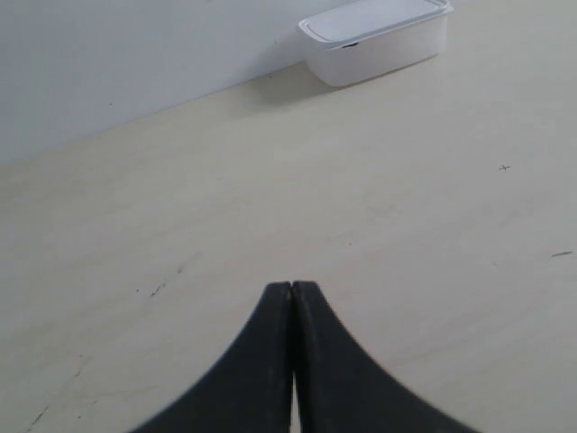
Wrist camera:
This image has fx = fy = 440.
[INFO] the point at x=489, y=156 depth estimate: 41.4cm
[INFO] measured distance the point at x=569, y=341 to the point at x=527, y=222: 10.4cm
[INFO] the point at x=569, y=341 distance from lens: 26.5cm
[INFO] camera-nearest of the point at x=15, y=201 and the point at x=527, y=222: The point at x=527, y=222
